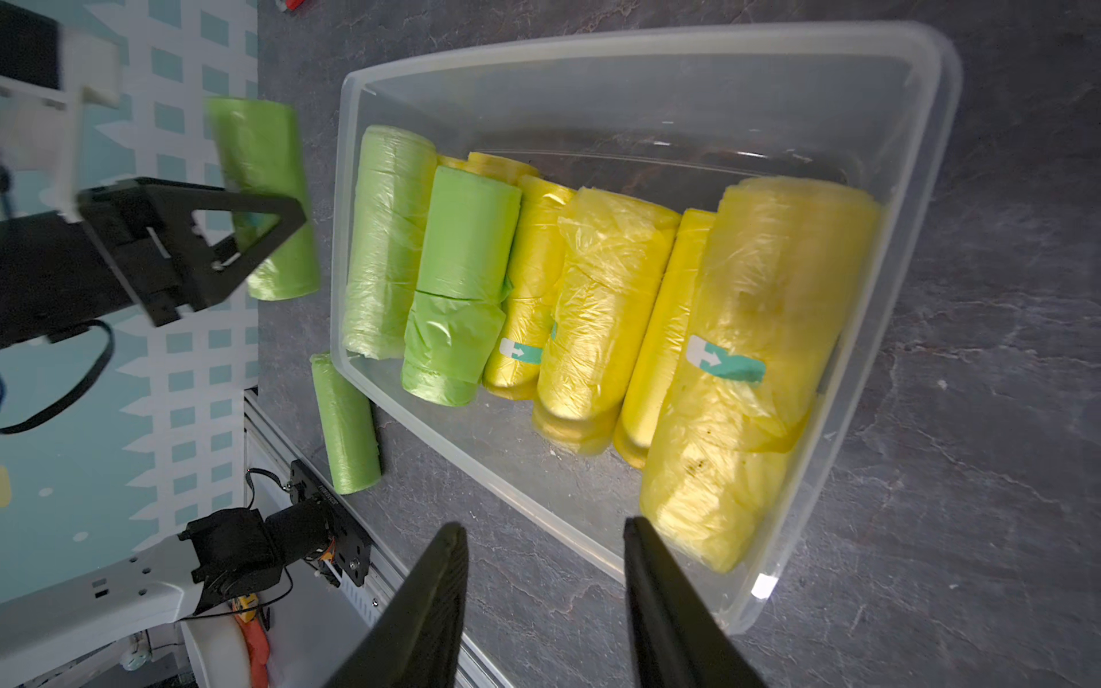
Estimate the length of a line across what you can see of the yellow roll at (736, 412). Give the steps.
Physical size ≈ 13.4 cm
Edges: (691, 555), (810, 180)
Size in pixels = sqrt((810 - 691)^2 + (555 - 180)^2) = 393 px
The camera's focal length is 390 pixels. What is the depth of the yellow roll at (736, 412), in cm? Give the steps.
Distance from the camera = focal length * physical size / size in pixels = 390 * 13.4 / 393 = 13.3 cm
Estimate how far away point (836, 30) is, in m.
0.109
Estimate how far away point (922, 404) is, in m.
0.174
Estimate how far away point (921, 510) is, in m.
0.177
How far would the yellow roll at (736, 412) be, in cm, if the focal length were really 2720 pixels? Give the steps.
Distance from the camera = focal length * physical size / size in pixels = 2720 * 13.4 / 393 = 92.7 cm
